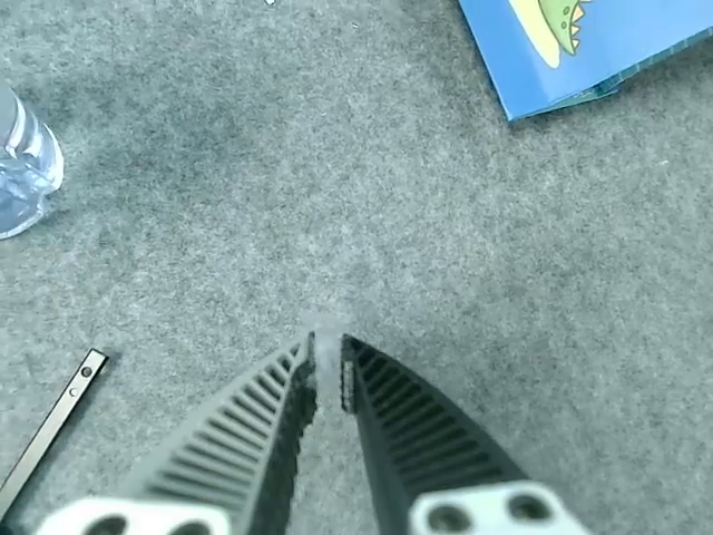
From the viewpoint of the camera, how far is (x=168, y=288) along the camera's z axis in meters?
0.22

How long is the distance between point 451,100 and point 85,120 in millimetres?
171

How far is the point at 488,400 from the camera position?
0.23m

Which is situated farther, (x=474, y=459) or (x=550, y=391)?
(x=550, y=391)

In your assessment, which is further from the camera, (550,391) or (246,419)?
(550,391)

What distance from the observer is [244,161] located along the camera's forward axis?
23.1cm

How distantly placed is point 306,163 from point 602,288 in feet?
0.52

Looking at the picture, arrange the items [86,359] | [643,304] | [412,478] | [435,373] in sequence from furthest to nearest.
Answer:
[643,304]
[435,373]
[86,359]
[412,478]

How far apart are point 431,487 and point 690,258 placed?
0.25 metres

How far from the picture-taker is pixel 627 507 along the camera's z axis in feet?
0.78

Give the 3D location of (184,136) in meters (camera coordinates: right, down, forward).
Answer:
(-0.077, -0.060, 0.228)

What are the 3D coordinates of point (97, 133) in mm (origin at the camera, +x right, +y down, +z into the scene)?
(-113, -60, 222)

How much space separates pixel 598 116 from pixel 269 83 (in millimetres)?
172

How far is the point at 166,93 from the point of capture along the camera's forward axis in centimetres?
23.0

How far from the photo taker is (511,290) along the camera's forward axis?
244 millimetres

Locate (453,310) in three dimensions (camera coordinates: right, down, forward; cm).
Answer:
(4.7, 2.0, 23.8)

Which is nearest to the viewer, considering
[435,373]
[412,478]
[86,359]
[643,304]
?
[412,478]

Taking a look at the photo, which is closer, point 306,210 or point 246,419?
point 246,419

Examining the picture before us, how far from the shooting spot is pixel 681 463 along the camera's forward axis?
0.25m

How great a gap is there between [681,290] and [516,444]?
120 millimetres

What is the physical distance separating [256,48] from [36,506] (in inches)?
8.58

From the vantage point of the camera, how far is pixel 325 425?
0.22 metres

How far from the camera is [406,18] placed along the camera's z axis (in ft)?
0.84
